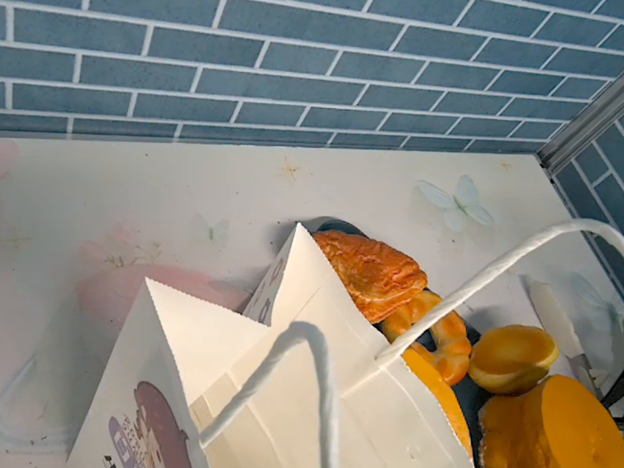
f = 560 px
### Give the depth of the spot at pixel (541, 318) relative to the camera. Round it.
31 inches

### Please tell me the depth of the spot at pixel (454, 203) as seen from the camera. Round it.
32 inches

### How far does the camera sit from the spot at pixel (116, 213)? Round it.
22 inches

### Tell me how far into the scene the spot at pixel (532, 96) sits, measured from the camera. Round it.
34 inches

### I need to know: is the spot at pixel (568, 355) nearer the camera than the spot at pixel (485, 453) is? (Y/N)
N

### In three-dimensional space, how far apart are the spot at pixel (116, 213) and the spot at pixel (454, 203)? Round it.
19 inches

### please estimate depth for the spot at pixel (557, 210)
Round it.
36 inches

